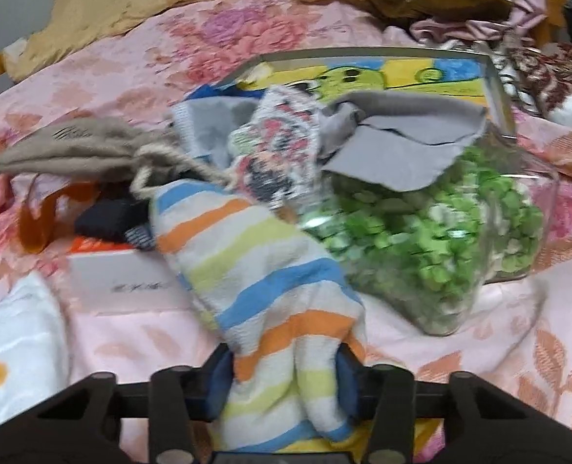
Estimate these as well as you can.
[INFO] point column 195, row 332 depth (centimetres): 18.0
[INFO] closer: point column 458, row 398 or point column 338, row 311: point column 458, row 398
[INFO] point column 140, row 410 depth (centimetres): 8.1
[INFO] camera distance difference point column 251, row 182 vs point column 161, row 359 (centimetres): 7.8
